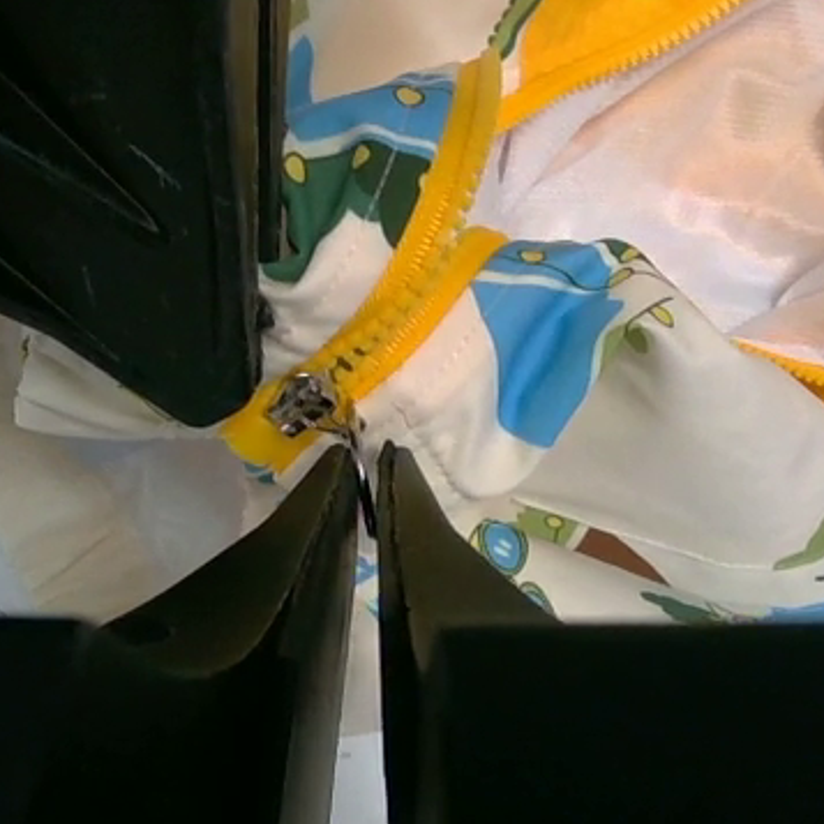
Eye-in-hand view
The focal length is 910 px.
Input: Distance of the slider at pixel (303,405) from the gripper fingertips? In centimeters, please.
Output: It's 1.7 cm.
